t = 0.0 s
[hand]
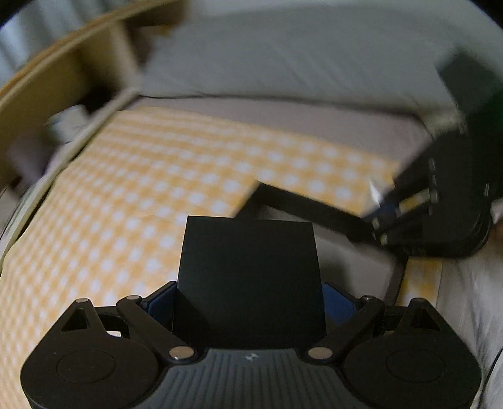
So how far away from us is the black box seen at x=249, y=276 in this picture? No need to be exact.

13 cm

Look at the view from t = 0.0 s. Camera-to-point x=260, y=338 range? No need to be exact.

12 cm

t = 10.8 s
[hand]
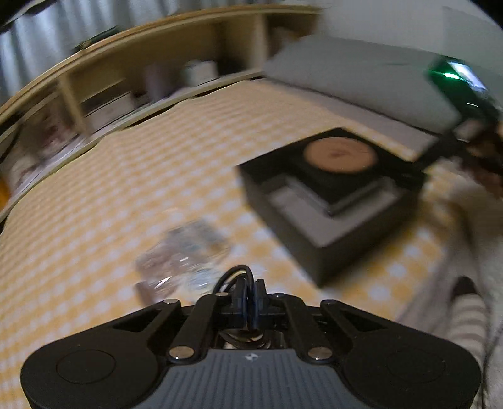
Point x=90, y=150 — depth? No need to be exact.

55 cm

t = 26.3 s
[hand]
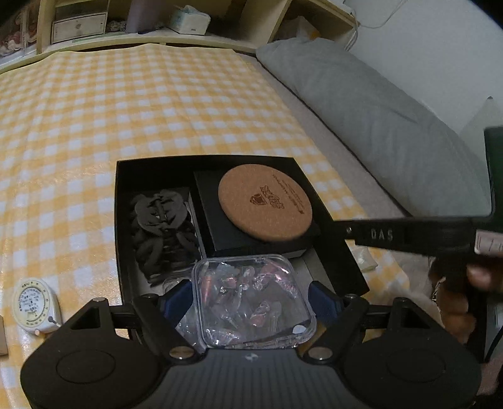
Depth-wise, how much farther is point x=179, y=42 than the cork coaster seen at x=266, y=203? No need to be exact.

26 cm

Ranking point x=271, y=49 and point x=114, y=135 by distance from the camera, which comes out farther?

point x=271, y=49

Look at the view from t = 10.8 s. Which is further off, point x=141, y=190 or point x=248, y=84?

point x=248, y=84

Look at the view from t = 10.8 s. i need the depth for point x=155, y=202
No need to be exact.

38 cm

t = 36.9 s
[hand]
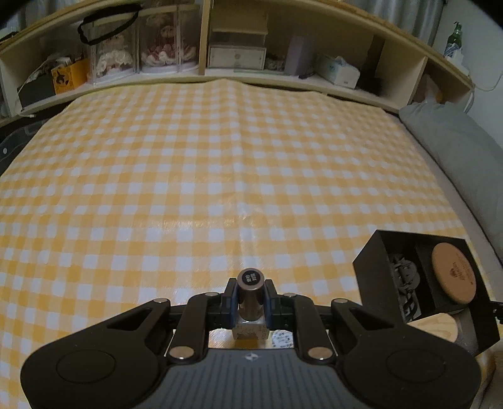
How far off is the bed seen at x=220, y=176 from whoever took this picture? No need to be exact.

34 cm

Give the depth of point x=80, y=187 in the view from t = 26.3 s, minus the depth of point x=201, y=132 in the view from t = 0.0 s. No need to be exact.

-21 cm

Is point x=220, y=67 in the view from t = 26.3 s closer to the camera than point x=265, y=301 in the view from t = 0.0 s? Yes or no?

no

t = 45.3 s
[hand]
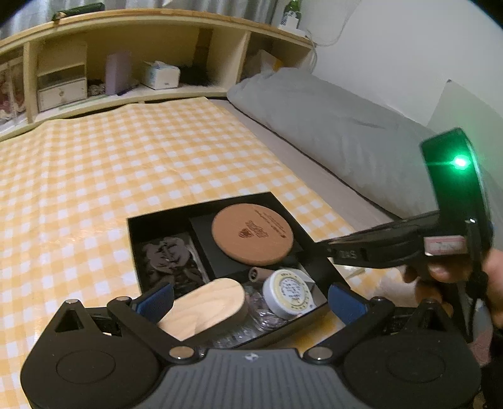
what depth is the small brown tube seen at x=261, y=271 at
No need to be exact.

24 cm

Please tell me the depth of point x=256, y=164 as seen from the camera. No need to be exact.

50 cm

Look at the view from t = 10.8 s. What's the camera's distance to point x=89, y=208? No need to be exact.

39 cm

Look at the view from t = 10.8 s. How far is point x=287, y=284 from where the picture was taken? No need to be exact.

25 cm

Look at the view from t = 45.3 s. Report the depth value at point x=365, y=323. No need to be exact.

7 cm

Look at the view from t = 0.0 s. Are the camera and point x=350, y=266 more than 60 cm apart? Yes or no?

no

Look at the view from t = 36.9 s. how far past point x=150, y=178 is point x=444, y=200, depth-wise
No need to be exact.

9 cm

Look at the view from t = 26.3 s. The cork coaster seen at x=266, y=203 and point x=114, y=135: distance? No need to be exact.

24 cm

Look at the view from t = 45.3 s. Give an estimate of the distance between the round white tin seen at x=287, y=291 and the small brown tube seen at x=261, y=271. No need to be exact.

4 cm

